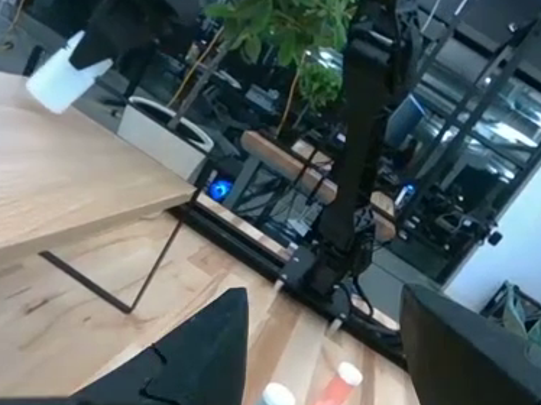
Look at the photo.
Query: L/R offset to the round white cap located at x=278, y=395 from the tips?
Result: 0.013 m left
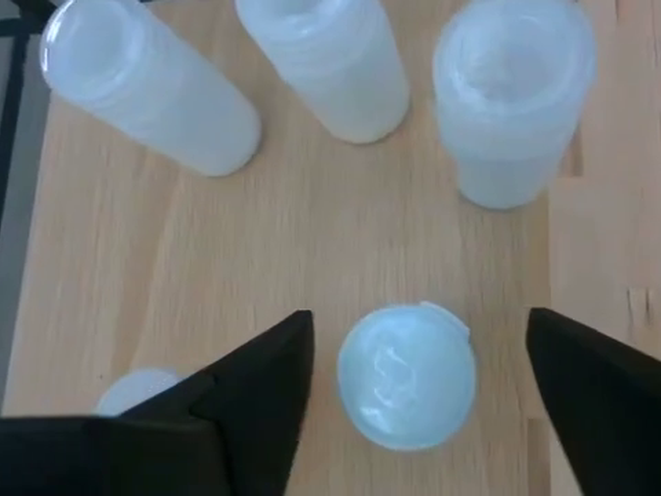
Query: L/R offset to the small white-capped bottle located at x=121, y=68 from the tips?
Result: 0.076 m left
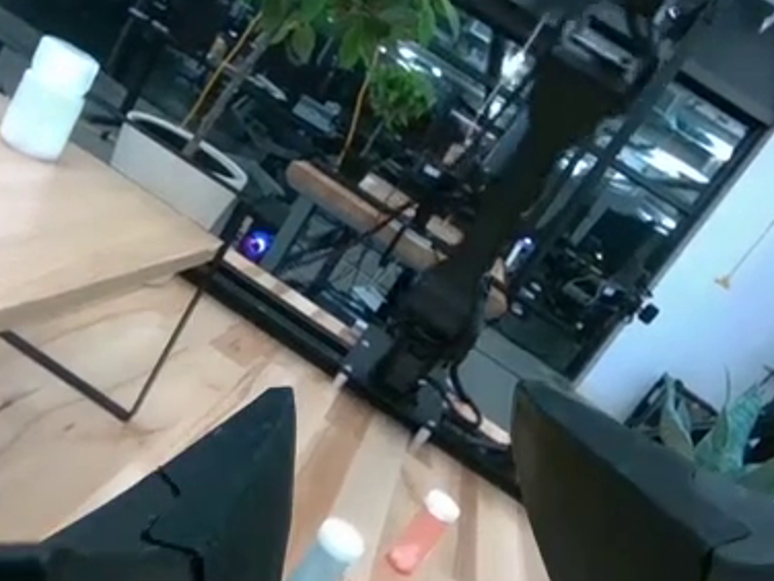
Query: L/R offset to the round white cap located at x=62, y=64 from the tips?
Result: 0.162 m left
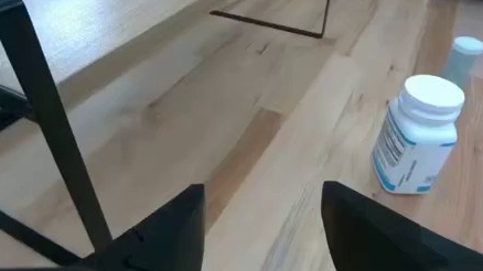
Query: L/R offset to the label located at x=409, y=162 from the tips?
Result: 0.119 m right
